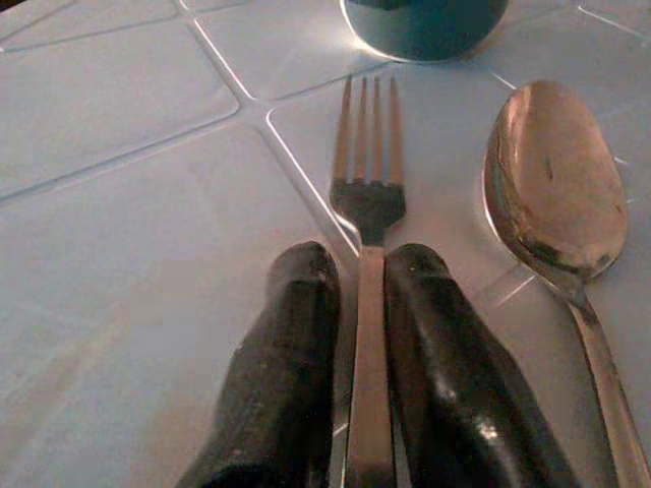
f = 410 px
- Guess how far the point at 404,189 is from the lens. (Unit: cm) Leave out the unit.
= 12.9
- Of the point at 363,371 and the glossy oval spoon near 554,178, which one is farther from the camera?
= glossy oval spoon near 554,178
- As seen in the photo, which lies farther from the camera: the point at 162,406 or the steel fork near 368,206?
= steel fork near 368,206
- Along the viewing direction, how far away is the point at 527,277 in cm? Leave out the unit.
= 11.6
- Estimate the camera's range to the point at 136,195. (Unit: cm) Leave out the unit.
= 12.5
